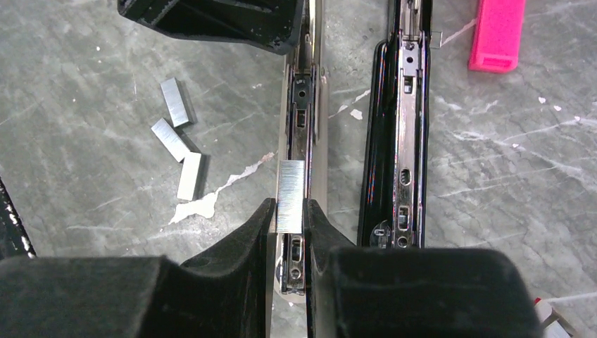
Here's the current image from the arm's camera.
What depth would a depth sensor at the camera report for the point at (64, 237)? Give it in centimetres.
22.5 centimeters.
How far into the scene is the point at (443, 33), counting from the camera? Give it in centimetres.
21.1 centimeters.
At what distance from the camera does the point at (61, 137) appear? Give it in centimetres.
23.4 centimeters.
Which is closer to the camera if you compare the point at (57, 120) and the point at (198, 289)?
The point at (198, 289).
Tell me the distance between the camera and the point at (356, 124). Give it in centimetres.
21.1 centimeters.
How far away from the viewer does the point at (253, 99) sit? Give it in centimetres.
22.1 centimeters.
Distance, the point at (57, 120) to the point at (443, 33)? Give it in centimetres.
29.6 centimeters.
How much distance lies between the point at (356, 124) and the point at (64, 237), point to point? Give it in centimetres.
23.0 centimeters.
